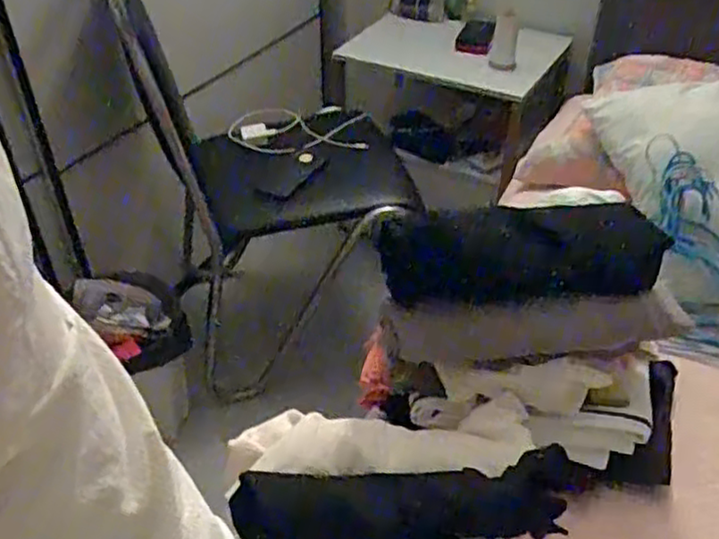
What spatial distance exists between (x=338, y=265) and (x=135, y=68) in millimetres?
503

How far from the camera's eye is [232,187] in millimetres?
1354

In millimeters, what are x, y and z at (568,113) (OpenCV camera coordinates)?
(358, -267, 1247)

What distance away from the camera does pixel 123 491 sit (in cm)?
30.8

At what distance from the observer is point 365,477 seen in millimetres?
668

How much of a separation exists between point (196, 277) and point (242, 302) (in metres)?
0.111

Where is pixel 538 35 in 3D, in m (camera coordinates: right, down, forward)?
(0.381, -0.501, 1.554)

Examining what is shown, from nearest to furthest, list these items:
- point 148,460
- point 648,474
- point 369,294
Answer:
point 148,460 < point 648,474 < point 369,294

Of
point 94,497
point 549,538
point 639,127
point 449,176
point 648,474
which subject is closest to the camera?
point 94,497

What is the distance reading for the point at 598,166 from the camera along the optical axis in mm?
1098

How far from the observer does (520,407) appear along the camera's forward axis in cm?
75.3

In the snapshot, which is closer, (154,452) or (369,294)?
(154,452)

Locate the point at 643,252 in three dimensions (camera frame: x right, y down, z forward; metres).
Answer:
(0.289, -0.017, 0.740)

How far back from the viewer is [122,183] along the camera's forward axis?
4.509 ft

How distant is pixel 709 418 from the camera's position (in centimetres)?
86.9

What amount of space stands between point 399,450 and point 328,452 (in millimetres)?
69

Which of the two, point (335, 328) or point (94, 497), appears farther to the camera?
point (335, 328)

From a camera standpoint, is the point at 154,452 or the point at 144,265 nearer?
the point at 154,452

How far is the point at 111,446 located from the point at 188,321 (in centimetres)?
108.0

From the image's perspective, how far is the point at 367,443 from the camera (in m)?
0.694

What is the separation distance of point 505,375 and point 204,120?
118.5cm

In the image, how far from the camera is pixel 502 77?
4.838 ft

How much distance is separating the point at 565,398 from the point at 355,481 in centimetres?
24.7
